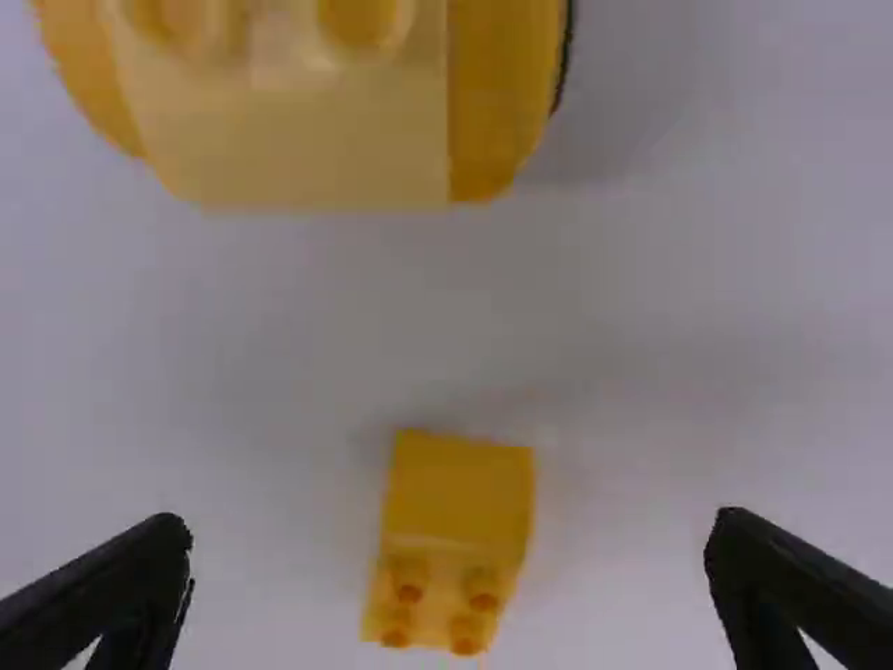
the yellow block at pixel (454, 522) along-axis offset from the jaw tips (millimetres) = 13
